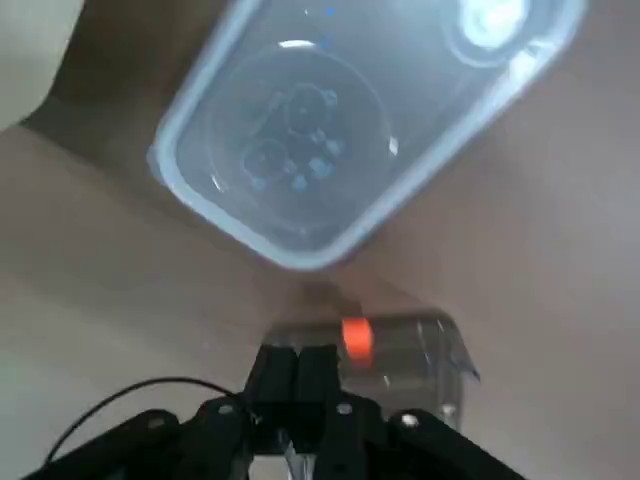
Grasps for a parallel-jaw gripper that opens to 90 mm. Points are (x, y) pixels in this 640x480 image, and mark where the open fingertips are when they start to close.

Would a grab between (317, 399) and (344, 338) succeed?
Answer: No

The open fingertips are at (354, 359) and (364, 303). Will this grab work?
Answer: Yes

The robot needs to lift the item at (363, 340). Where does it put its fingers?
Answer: [[326, 333], [386, 330]]

